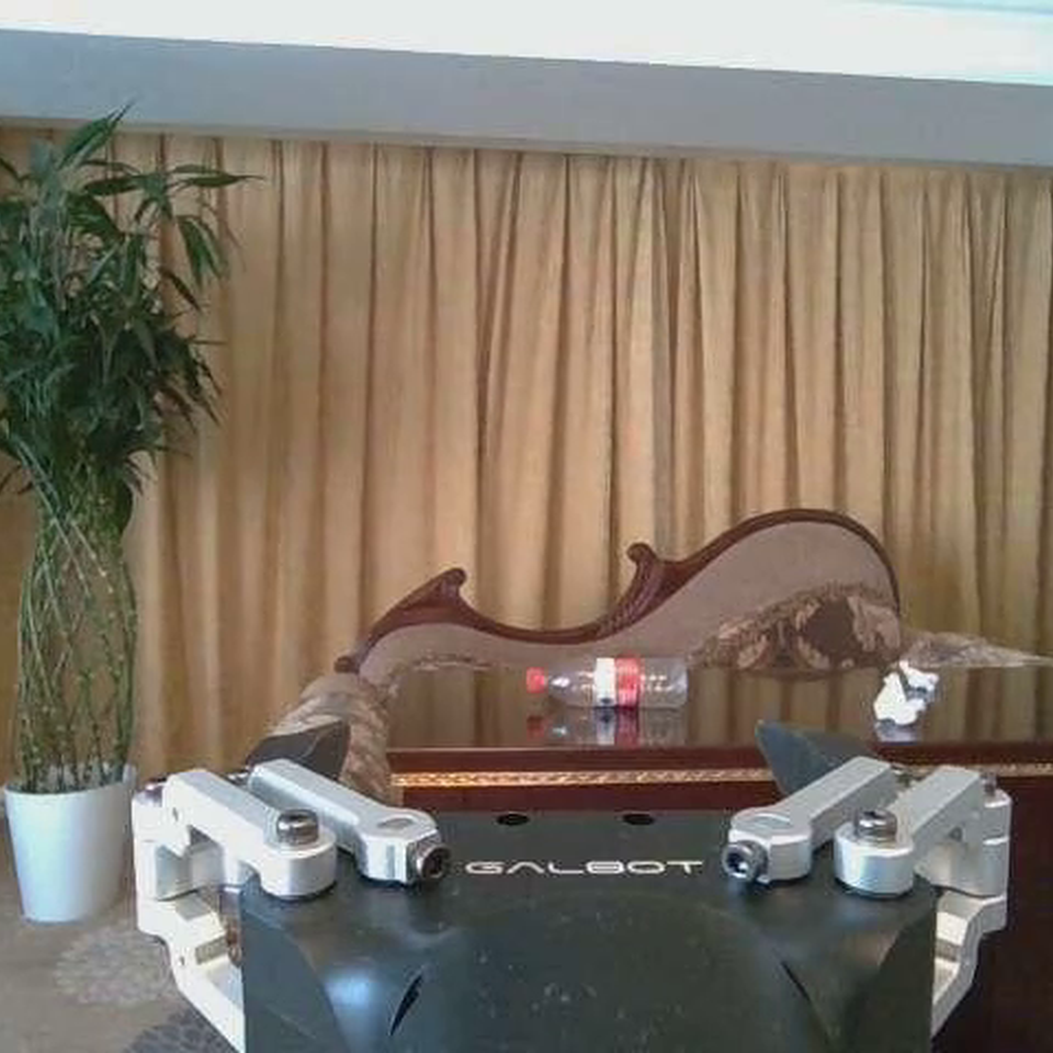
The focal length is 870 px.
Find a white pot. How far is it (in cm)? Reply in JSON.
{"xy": [66, 834], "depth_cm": 224.2}
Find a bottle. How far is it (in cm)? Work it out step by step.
Pixel: (593, 681)
Edge pixels: (527, 683), (685, 683)
Span in the image = 685 - 527 = 158 px
Actual span: about 20.6 cm
Depth = focal length * actual span / span in the image = 870 * 20.6 / 158 = 113.4 cm
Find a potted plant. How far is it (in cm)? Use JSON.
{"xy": [66, 356], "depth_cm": 217.2}
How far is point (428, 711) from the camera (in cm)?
112.1
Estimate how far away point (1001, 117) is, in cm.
260.5
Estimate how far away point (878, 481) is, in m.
3.243
